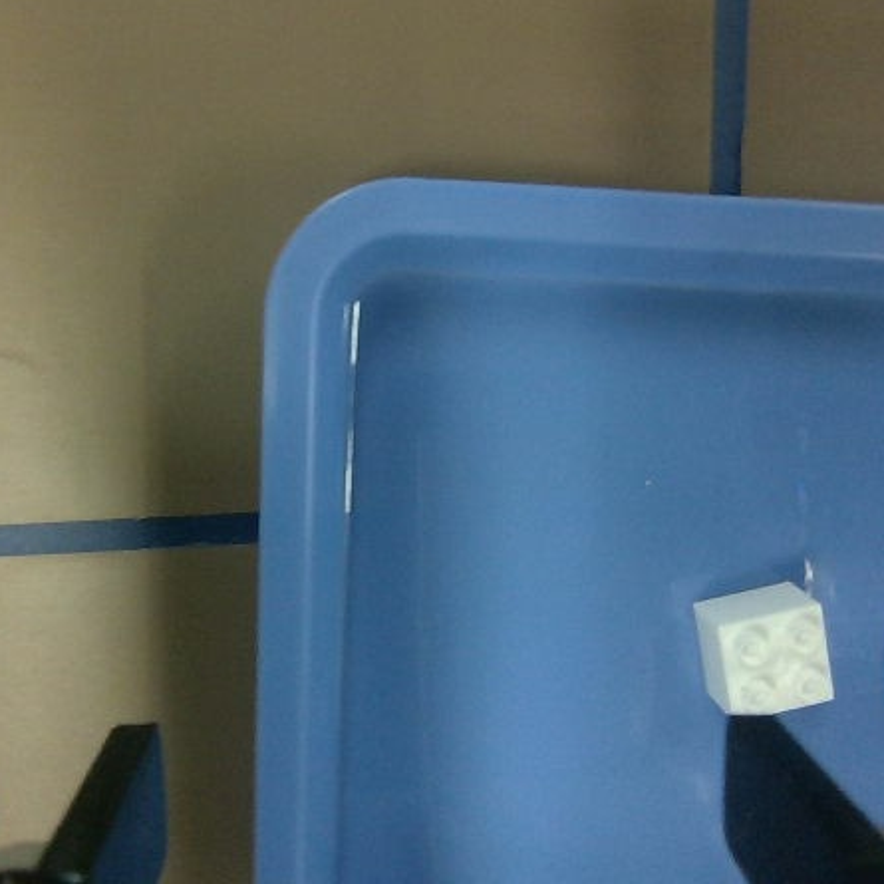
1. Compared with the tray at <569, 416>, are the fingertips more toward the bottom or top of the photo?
bottom
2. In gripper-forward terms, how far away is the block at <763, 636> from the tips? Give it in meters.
approximately 0.11 meters
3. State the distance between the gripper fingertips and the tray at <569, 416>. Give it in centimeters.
approximately 14 centimeters
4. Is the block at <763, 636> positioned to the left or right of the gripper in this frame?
right
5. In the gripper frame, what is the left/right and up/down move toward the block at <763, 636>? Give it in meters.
right 0.11 meters; down 0.02 meters
